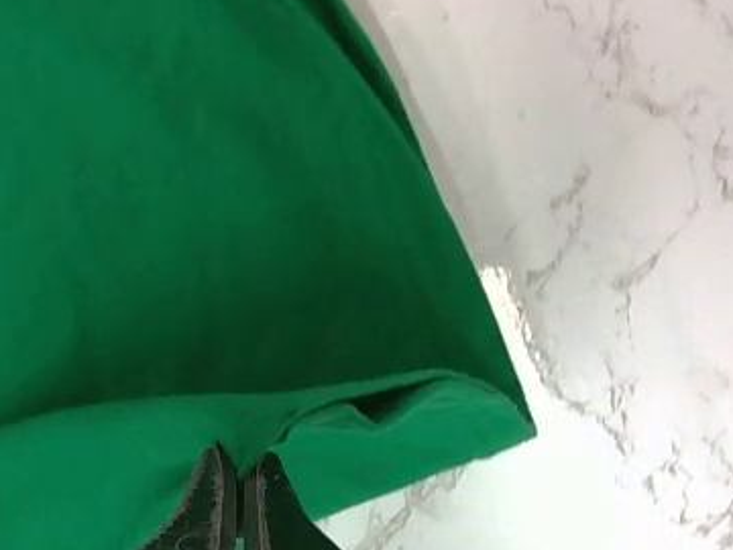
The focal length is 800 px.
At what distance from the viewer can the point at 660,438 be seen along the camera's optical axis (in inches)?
10.62

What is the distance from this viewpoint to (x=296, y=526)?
0.333ft

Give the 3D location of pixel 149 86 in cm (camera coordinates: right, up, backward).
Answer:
(-7.3, 6.3, -26.8)

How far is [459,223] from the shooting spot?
0.880ft

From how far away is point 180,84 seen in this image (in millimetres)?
267

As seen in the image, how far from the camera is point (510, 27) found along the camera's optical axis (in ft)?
0.869

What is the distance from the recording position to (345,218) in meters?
0.265

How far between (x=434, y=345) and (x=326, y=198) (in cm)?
5.9

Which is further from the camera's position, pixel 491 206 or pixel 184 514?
pixel 491 206

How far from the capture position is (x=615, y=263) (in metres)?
0.267

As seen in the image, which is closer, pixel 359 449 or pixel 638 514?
pixel 359 449

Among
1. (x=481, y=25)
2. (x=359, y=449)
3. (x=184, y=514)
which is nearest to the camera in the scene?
(x=184, y=514)

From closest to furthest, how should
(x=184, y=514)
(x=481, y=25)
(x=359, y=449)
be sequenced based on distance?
(x=184, y=514)
(x=359, y=449)
(x=481, y=25)

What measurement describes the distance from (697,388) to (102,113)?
216 millimetres

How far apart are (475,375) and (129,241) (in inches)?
4.89

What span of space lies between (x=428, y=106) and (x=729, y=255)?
0.105m

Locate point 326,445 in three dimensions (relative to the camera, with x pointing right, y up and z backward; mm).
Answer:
(-12, -52, -240)

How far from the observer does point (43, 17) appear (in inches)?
10.56

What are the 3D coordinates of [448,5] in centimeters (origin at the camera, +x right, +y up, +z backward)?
(2.5, 8.4, -26.5)

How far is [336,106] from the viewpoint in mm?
262

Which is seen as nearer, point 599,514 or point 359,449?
point 359,449

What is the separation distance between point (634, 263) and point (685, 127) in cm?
4.3

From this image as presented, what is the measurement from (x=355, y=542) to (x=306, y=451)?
0.056 metres
